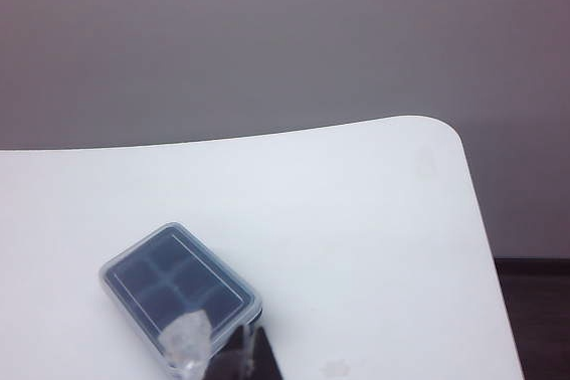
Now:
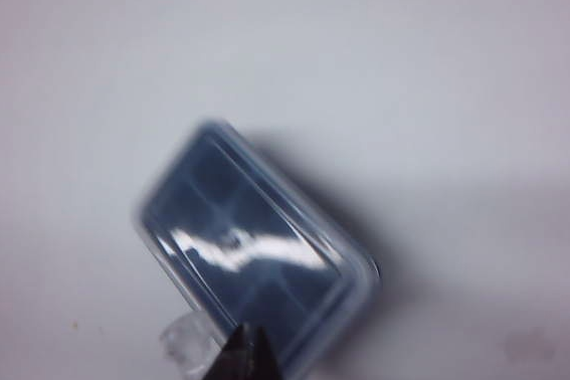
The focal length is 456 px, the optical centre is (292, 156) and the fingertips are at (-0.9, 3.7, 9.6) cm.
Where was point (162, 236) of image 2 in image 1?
[117, 289]
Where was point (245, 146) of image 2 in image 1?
[195, 236]
